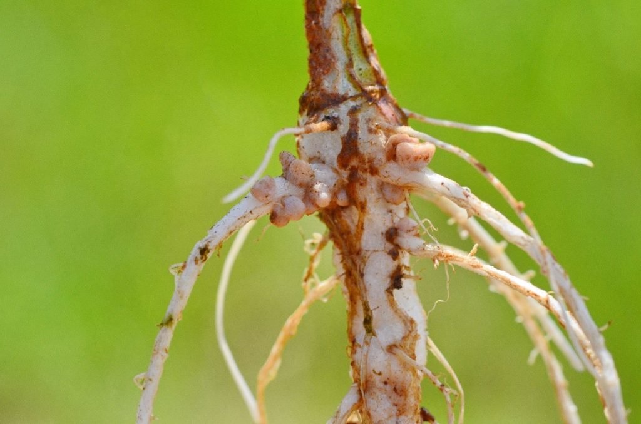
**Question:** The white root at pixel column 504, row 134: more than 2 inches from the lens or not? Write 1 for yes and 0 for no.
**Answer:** 1

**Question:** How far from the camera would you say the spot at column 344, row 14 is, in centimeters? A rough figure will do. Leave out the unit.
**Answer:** 12

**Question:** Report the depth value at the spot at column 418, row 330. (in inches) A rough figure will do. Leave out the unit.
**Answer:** 5

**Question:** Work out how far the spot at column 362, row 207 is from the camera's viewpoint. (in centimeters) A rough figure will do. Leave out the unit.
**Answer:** 12

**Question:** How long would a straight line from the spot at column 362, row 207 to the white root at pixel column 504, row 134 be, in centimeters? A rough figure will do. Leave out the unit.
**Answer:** 2

